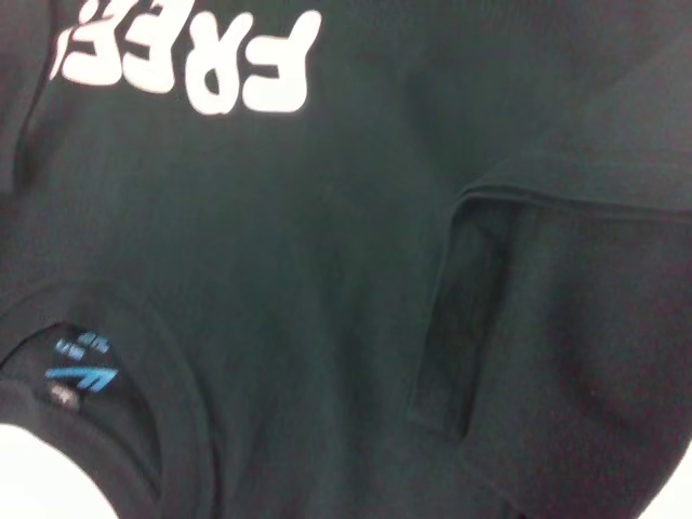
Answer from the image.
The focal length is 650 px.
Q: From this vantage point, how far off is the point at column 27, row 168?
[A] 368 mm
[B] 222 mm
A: [A] 368 mm
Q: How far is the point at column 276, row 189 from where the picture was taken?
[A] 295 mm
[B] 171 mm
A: [A] 295 mm
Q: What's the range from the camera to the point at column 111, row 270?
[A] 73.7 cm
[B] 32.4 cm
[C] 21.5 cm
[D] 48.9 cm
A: [B] 32.4 cm
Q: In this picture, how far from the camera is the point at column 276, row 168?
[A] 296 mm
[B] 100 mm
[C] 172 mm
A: [A] 296 mm
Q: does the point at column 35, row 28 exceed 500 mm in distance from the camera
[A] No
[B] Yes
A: [A] No
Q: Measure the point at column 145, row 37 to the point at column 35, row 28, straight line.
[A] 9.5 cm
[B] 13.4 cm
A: [A] 9.5 cm
